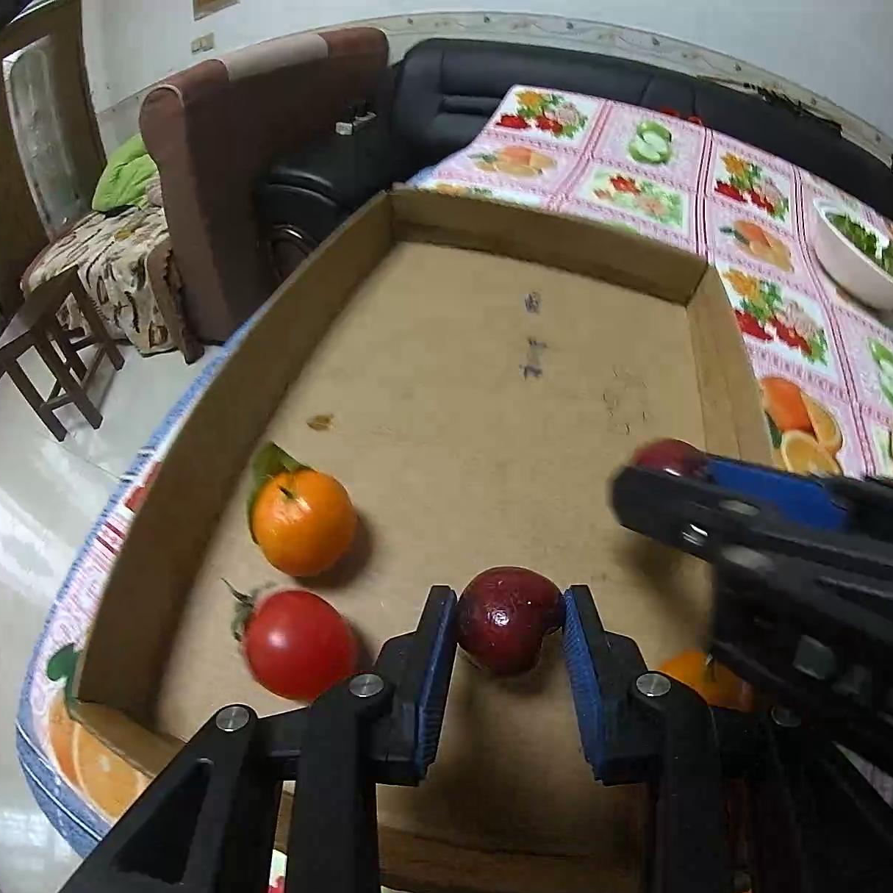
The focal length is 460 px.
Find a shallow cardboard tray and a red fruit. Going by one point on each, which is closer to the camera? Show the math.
Shallow cardboard tray: pixel (483, 422), depth ≈ 18.5 cm
Red fruit: pixel (508, 608), depth ≈ 10.7 cm
Comparison: 10.7 < 18.5
Closer to the camera: red fruit
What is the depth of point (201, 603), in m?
0.131
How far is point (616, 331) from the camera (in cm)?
22.9
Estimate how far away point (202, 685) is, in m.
0.116
